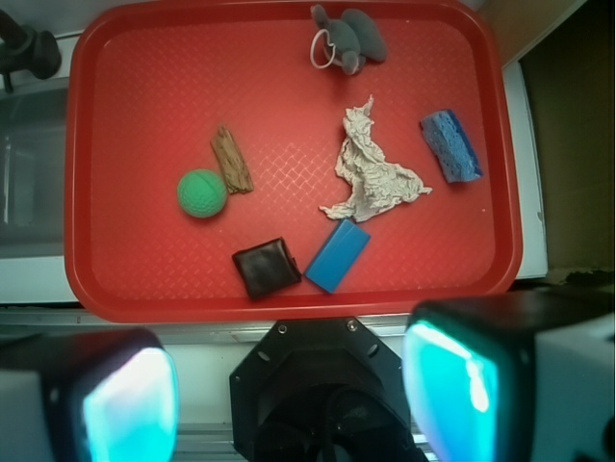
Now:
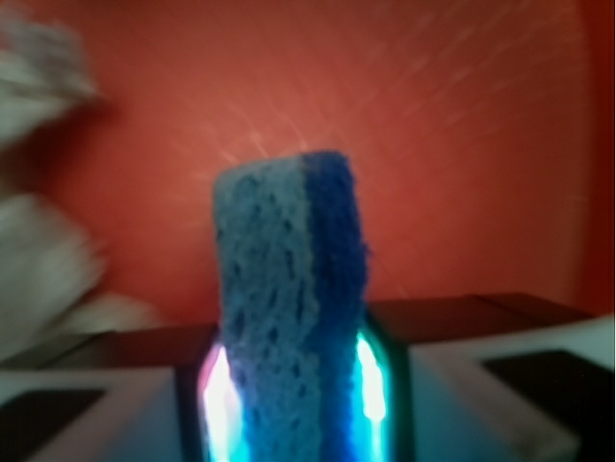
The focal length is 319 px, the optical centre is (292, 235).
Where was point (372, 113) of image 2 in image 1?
[412, 102]
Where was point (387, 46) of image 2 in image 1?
[412, 80]
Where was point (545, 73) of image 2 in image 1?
[467, 72]
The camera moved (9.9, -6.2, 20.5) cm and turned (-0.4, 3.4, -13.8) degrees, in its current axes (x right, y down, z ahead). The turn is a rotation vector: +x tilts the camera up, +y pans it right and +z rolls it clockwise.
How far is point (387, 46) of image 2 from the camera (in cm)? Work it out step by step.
Match in image 1: (412, 80)
Lens distortion: too large to triangulate
Depth ≈ 9.5 cm
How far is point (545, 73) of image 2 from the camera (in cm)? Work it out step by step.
Match in image 1: (467, 72)
Lens distortion: too large to triangulate
Depth ≈ 10.1 cm
